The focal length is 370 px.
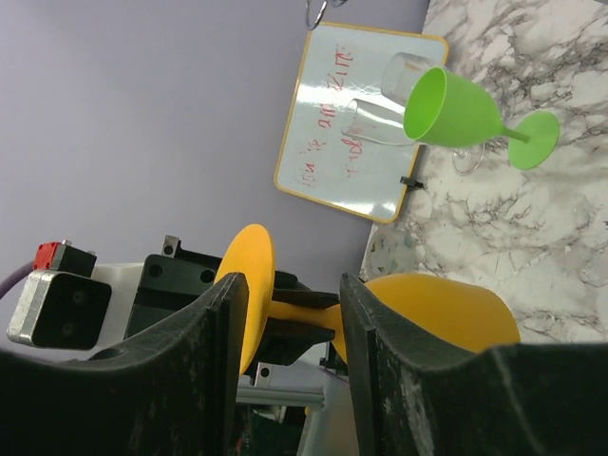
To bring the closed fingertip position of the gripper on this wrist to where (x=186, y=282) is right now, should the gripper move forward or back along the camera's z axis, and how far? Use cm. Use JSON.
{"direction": "forward", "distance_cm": 7.2}

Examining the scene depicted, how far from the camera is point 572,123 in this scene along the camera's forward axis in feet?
1.397

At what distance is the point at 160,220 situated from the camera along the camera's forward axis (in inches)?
31.49

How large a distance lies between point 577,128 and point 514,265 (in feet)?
0.568

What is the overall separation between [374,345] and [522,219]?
1.537ft

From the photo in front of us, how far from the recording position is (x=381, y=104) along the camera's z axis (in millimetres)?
711

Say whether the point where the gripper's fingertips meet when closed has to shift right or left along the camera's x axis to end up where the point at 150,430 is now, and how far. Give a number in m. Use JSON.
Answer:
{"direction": "left", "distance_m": 0.020}

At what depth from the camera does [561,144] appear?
0.434 metres

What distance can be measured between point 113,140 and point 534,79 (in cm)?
74.7

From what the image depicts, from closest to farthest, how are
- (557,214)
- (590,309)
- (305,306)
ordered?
(305,306) → (590,309) → (557,214)

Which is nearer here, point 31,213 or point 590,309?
point 590,309

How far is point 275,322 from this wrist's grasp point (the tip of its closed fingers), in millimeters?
46

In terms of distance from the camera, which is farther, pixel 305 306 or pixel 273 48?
pixel 273 48

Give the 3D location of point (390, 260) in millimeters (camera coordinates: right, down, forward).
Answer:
(156, 56, 691)

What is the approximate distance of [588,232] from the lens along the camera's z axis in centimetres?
38.5

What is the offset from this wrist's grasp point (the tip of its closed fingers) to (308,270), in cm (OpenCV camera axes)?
(0.9, 7.6, 74.9)

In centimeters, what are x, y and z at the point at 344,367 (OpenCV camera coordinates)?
(5.8, 21.2, 57.6)

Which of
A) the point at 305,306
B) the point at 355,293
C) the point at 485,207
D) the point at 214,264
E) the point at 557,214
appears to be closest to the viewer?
the point at 355,293

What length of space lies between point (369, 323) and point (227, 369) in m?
0.047

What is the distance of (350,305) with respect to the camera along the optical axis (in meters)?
0.112

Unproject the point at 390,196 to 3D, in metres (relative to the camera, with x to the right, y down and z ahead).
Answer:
(0.163, -0.067, 0.724)

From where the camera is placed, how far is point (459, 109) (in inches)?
15.77

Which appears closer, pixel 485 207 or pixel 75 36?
pixel 485 207

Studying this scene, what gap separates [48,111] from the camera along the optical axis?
28.26 inches

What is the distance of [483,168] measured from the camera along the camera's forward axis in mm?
553

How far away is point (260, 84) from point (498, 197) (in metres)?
0.545

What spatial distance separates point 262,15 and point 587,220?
2.361 ft
